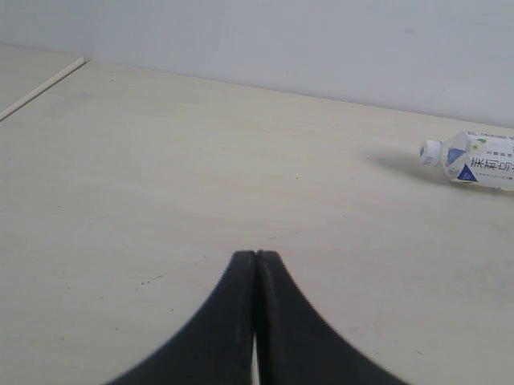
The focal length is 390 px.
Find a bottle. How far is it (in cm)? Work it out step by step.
Pixel: (475, 158)
Edge pixels: (465, 182), (470, 132)
Apparent size = sqrt((470 - 465)^2 + (182 - 132)^2) = 50 px
True size ≈ 5.9 cm
Depth = focal length * true size / apparent size = 390 * 5.9 / 50 = 46.0 cm
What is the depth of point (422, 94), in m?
0.649
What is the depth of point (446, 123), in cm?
63.5
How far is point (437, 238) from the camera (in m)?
0.406
